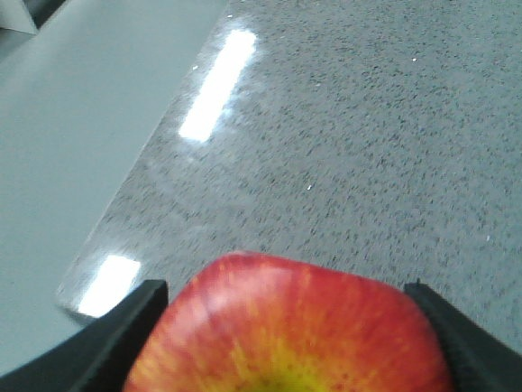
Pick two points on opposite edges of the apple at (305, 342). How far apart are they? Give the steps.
Actual span ≈ 5.8 cm
Edge pixels: (146, 342), (437, 342)
Span in the image = 437 - 146 = 291 px
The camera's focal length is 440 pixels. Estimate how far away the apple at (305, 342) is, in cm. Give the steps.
Distance = focal length * actual span / span in the image = 440 * 5.8 / 291 = 8.8 cm
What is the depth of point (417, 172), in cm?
38.4
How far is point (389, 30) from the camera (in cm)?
50.3
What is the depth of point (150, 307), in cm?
10.3
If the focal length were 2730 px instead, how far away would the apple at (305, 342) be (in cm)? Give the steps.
Distance = focal length * actual span / span in the image = 2730 * 5.8 / 291 = 54.4 cm
